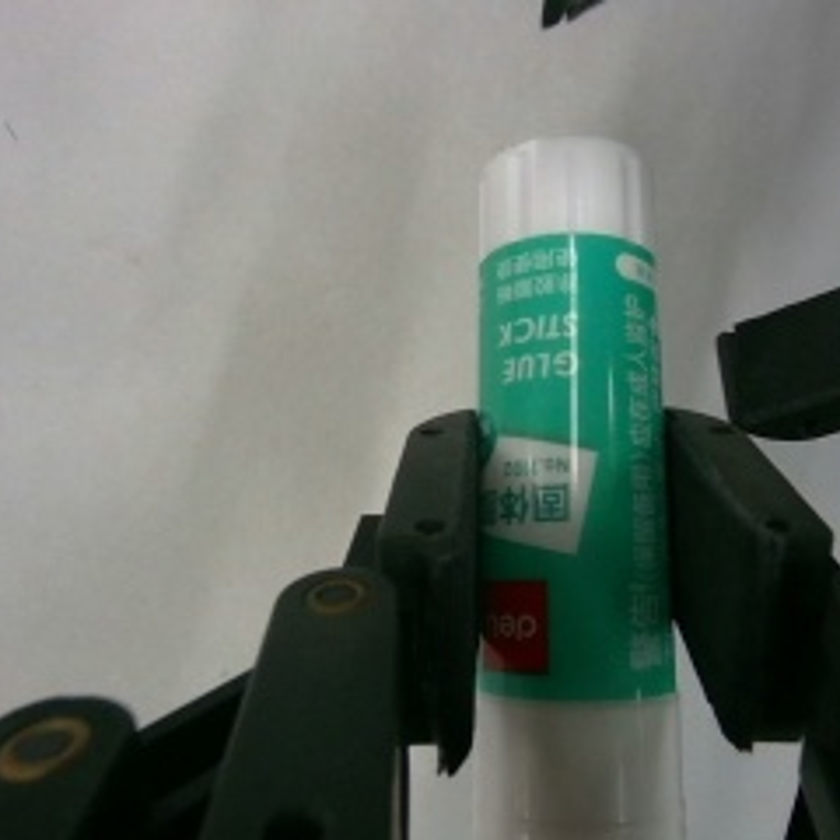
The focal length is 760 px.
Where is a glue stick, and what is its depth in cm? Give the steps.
Pixel: (572, 435)
Edges: (481, 488), (663, 488)
Apparent size = 663 - 481 = 182 px
Real size ≈ 1.9 cm
Distance from the camera = focal length · real size / apparent size = 760 · 1.9 / 182 = 7.9 cm
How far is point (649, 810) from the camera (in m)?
0.074
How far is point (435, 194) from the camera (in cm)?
17.4
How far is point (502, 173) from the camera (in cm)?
8.6
